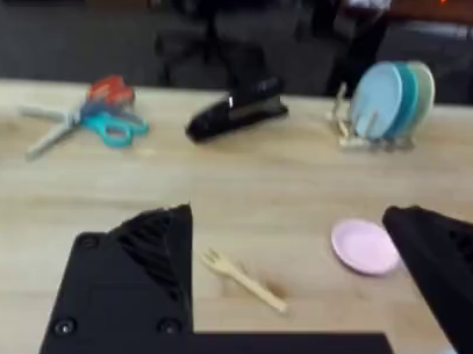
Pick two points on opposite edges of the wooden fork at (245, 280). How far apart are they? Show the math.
Physical size ≈ 11.2 cm
Edge pixels: (202, 252), (287, 307)
Apparent size = √((287 − 202)² + (307 − 252)²) = 101 px
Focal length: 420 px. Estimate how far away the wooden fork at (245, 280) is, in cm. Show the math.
Depth = focal length × physical size / apparent size = 420 × 11.2 / 101 = 46.6 cm
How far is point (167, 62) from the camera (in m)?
2.43
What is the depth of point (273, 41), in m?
2.73
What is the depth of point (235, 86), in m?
2.33
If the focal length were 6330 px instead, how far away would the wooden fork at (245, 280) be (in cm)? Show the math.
Depth = focal length × physical size / apparent size = 6330 × 11.2 / 101 = 701.9 cm
